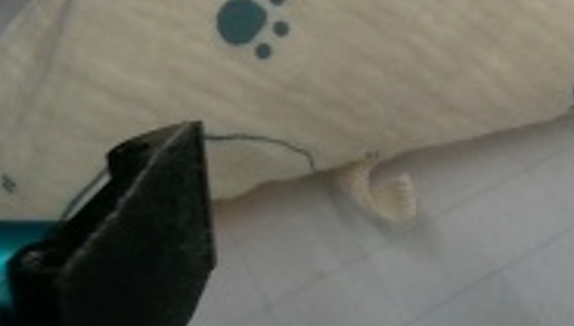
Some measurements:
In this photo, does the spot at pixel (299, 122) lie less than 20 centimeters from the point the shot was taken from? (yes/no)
yes
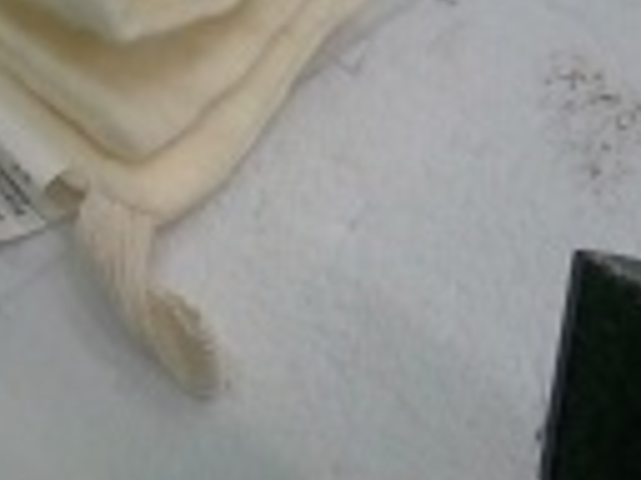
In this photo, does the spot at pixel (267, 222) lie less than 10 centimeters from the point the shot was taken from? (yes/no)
no
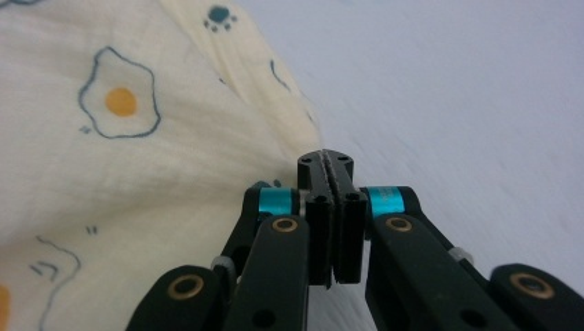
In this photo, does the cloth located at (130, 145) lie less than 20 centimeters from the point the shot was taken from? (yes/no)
yes
